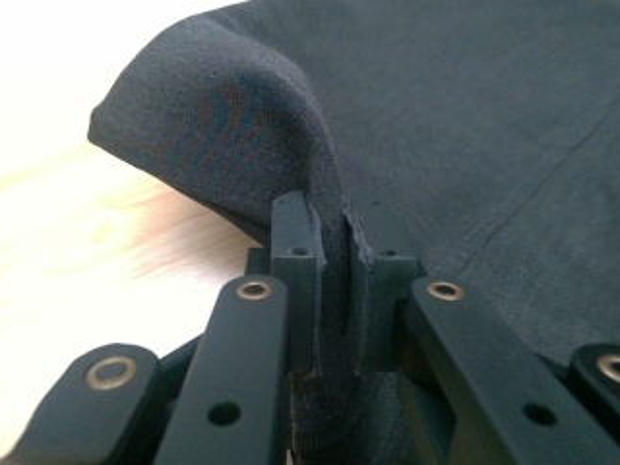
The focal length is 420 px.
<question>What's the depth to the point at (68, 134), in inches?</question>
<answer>Around 6.6 inches</answer>
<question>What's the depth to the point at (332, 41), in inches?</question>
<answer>Around 7.5 inches</answer>
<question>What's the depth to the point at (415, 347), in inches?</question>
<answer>Around 3.1 inches</answer>
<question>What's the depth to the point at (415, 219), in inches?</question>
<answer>Around 6.4 inches</answer>
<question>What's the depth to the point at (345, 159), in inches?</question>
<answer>Around 6.8 inches</answer>
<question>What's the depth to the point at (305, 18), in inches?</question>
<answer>Around 7.6 inches</answer>
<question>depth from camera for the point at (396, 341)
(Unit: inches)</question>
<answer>Around 3.4 inches</answer>
